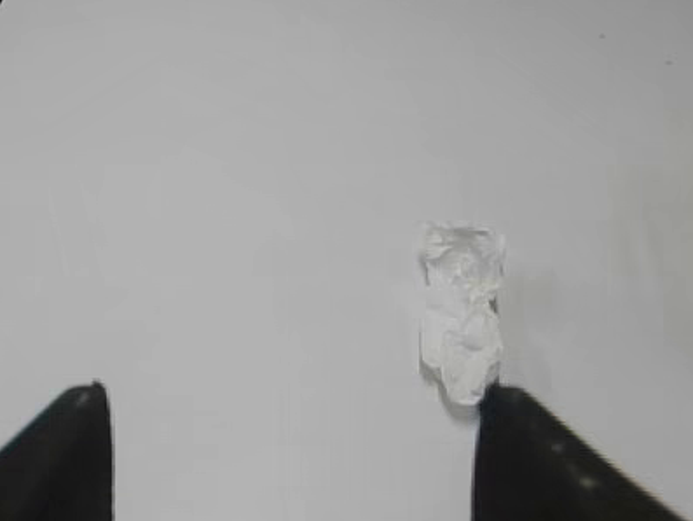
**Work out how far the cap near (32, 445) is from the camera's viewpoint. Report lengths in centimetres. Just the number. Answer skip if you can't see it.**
skip

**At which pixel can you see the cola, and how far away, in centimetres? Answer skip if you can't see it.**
skip

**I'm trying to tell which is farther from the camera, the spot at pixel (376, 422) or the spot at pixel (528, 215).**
spot at pixel (528, 215)

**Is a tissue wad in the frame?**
Yes.

